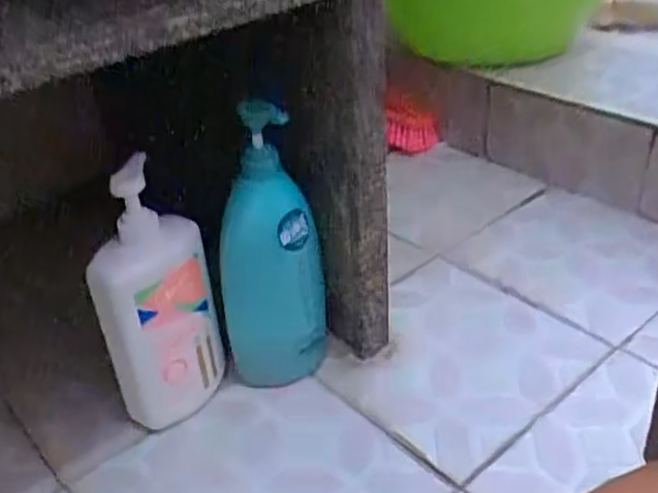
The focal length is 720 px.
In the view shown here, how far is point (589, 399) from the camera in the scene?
26.29 inches

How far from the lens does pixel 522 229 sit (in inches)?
34.63

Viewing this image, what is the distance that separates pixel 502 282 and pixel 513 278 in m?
0.015

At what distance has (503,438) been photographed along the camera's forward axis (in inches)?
25.42

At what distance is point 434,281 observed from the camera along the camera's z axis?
0.811 metres

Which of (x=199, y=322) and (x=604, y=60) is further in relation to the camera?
(x=604, y=60)

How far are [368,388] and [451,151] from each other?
37.2cm

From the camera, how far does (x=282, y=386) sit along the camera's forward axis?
71.1 centimetres

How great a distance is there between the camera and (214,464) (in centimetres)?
63.2

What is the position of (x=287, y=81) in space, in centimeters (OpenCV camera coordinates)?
(-3.3, -13.0, 57.0)

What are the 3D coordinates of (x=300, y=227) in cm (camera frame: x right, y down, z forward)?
(-2.5, -1.7, 62.8)

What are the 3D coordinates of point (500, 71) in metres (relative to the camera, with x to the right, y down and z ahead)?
(0.203, -0.207, 0.848)

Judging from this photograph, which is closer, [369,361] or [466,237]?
[369,361]

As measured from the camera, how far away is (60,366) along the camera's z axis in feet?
2.077

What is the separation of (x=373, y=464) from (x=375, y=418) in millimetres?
51

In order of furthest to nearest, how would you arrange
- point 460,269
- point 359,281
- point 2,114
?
point 460,269
point 359,281
point 2,114

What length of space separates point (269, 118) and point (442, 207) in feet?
1.241

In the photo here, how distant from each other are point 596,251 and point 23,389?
2.050 ft

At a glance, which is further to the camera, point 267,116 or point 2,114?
point 267,116

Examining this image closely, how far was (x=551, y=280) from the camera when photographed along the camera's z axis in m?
0.807

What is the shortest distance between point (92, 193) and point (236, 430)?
0.830 feet

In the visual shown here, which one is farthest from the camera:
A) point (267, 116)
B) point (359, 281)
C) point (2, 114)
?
point (359, 281)

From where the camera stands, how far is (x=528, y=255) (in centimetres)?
84.0
